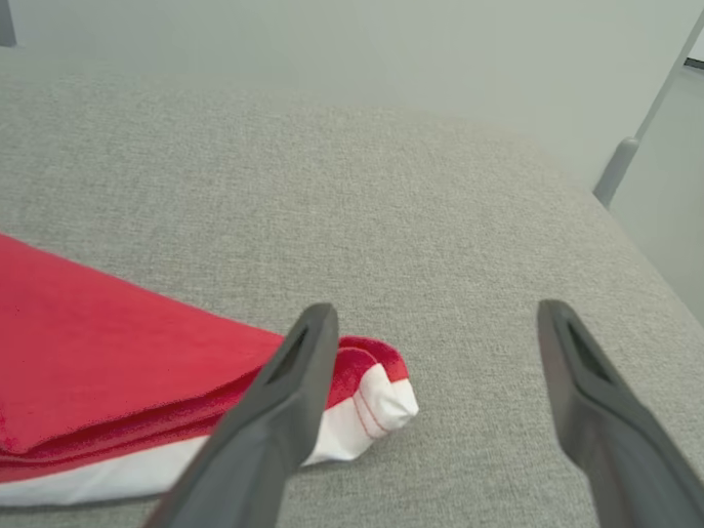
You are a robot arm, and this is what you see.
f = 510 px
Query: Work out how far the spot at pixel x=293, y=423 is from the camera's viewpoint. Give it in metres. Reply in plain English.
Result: Relative to the camera, the spot at pixel x=293, y=423 sits at a depth of 0.083 m.
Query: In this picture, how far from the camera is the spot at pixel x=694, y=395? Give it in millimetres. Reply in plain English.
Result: The spot at pixel x=694, y=395 appears at a camera distance of 235 mm.
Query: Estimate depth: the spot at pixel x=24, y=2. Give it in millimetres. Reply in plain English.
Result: The depth of the spot at pixel x=24, y=2 is 660 mm.
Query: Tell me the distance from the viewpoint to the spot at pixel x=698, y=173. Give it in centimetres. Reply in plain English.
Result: The distance from the camera to the spot at pixel x=698, y=173 is 194.5 cm.
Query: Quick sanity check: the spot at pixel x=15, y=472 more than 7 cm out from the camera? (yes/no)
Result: yes
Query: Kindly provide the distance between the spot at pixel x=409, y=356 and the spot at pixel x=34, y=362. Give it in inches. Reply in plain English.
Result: The straight-line distance between the spot at pixel x=409, y=356 and the spot at pixel x=34, y=362 is 5.2 in.
